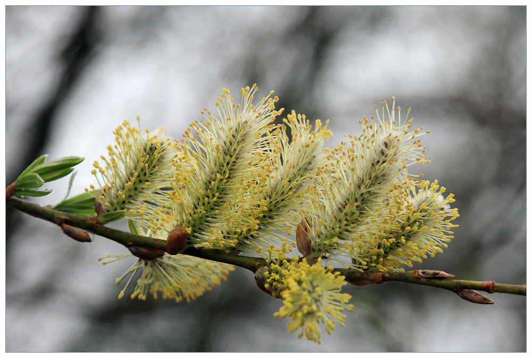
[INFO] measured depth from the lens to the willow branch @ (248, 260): 0.107 m
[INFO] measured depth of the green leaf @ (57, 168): 0.119 m
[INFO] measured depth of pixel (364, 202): 0.102 m
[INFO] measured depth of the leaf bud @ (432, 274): 0.097 m
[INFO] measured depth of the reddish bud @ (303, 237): 0.105 m
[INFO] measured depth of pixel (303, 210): 0.107 m
